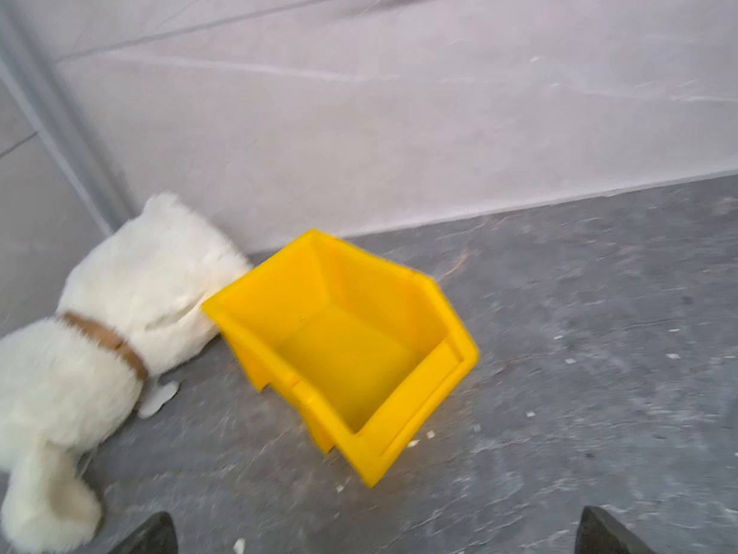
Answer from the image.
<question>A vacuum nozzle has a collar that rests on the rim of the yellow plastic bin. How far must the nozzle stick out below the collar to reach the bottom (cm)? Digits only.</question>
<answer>7.3</answer>
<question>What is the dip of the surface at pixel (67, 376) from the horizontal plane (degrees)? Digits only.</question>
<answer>48</answer>
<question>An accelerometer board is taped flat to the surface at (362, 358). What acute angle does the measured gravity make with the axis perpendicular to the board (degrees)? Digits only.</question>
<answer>1</answer>
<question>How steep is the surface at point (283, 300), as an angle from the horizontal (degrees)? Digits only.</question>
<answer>86</answer>
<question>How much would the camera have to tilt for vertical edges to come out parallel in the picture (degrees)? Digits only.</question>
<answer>36</answer>
